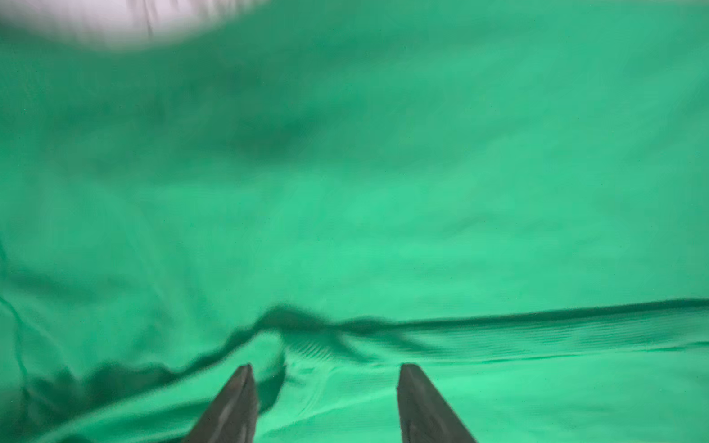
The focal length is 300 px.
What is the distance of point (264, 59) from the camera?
0.13 metres

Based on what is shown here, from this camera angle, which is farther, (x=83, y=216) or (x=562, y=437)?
(x=562, y=437)

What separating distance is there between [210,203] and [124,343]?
9.5 cm

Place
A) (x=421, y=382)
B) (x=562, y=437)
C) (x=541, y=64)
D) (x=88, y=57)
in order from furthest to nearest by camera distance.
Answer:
1. (x=562, y=437)
2. (x=541, y=64)
3. (x=88, y=57)
4. (x=421, y=382)

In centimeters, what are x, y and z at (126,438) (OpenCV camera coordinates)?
(-14.2, 12.6, 18.1)

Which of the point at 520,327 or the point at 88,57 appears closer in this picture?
the point at 88,57

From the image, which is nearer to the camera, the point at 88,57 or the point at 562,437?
the point at 88,57

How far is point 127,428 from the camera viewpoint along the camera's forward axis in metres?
0.18

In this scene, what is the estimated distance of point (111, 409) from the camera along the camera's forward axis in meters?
0.17

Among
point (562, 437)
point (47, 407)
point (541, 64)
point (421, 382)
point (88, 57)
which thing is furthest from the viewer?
point (562, 437)

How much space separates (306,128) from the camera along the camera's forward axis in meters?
0.14

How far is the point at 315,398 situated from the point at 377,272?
0.301 feet

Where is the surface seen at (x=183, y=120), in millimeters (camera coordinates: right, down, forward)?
(-80, -44, 134)

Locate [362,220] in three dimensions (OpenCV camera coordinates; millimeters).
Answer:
(3, 0, 160)

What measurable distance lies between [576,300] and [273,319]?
0.606 feet

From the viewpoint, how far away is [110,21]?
119mm

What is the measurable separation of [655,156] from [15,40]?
1.029ft

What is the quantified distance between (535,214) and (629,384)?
15.8cm

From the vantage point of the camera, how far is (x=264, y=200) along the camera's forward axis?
0.15 meters

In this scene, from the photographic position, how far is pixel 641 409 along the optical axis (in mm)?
248

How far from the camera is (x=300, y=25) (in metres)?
0.13

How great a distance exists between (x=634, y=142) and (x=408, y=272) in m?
0.13

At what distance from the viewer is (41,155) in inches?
5.07
